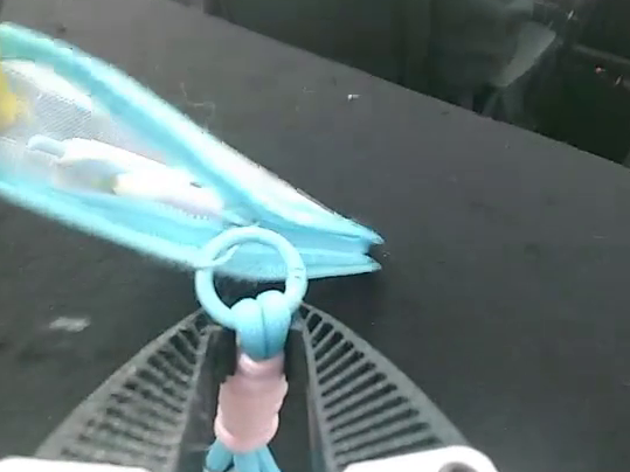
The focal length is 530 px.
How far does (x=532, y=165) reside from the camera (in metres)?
0.385

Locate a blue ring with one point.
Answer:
[251,271]

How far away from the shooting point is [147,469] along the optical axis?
8.0cm

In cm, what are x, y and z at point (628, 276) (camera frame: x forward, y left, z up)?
(31.8, -18.1, -2.3)

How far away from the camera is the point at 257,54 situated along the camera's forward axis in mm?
467

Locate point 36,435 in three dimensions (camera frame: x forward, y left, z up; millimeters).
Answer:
(220, 116, -83)

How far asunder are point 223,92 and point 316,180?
126mm

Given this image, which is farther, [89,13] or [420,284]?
[89,13]

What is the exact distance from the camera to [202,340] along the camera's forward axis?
0.112 m

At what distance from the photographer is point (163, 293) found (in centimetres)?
27.5

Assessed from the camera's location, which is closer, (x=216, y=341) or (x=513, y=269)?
(x=216, y=341)

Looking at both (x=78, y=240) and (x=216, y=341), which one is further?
(x=78, y=240)

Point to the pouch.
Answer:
(99, 185)

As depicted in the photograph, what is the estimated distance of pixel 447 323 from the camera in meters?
0.281

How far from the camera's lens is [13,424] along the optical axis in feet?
0.726

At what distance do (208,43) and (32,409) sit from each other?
35.2cm

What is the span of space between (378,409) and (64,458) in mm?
51

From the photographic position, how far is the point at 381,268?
0.304 m

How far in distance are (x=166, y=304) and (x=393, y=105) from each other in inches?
9.87
